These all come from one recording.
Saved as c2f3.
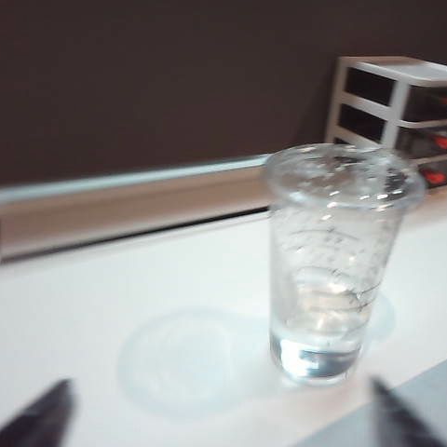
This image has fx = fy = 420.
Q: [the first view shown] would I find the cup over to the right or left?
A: right
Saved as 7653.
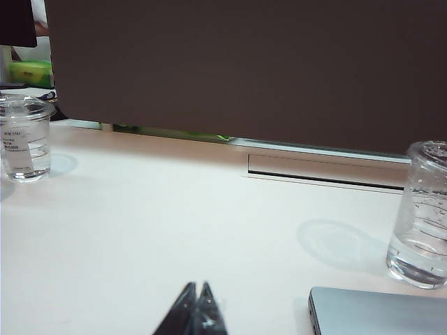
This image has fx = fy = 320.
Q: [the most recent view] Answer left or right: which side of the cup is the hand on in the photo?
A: right
